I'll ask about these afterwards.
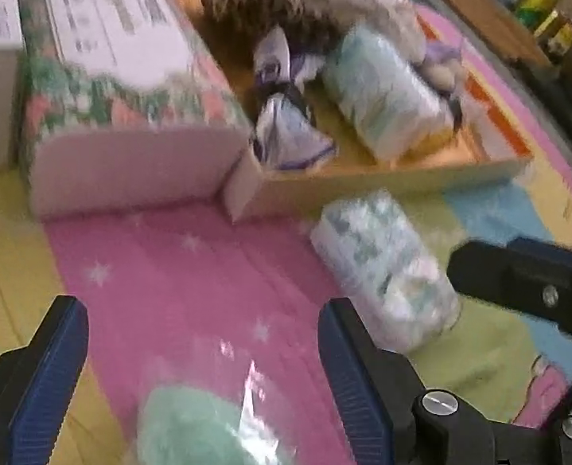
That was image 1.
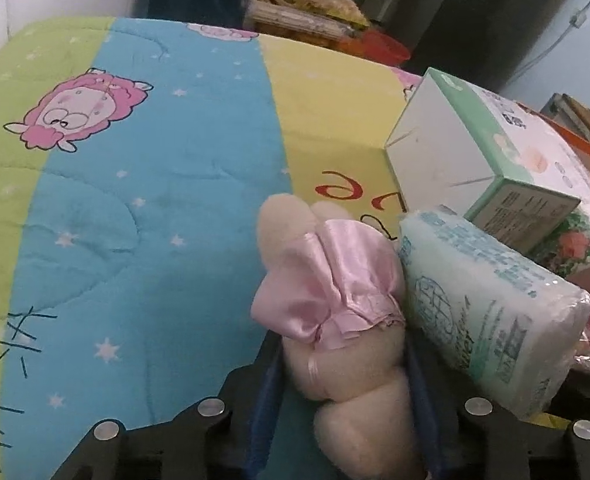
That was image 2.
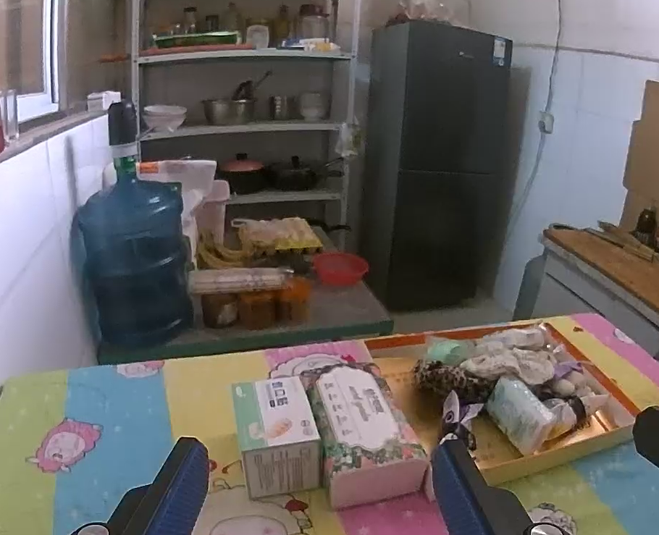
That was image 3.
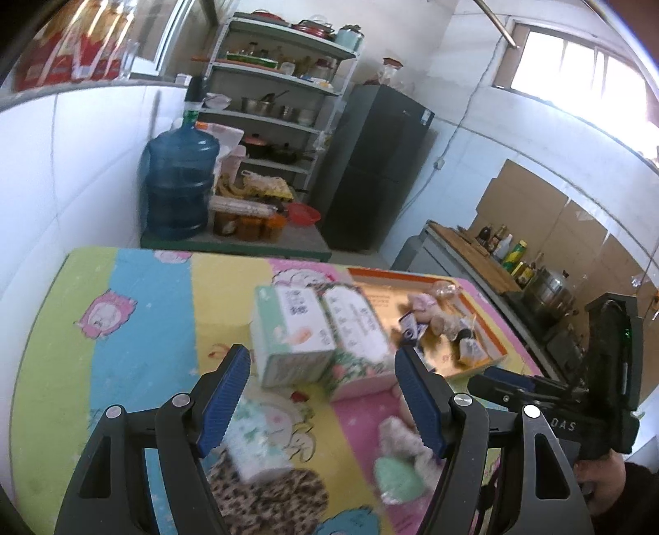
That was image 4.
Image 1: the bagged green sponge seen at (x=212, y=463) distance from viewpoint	5 inches
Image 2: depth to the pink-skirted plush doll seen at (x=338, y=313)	4 inches
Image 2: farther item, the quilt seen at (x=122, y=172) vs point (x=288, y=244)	the quilt seen at (x=122, y=172)
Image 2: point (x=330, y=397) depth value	4 inches
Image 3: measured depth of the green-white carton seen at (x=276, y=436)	14 inches
